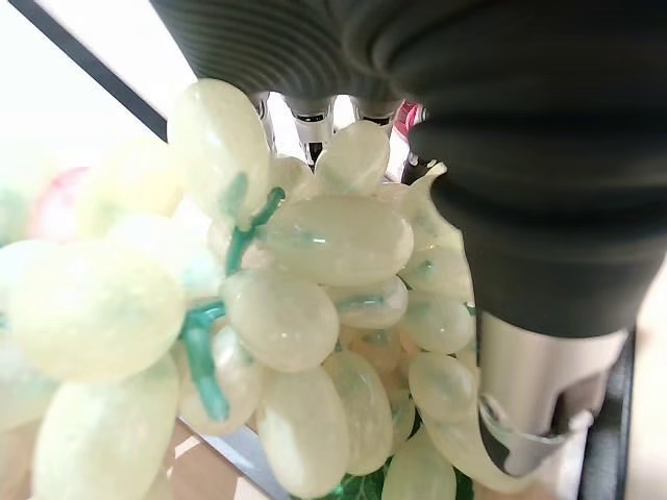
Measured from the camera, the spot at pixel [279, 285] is 8 cm away.
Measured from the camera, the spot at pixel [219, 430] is 8 cm away.
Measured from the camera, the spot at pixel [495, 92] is 4 cm away.
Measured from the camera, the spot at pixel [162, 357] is 7 cm away.
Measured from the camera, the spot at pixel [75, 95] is 12 cm away.
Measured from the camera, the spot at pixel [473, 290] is 7 cm away.
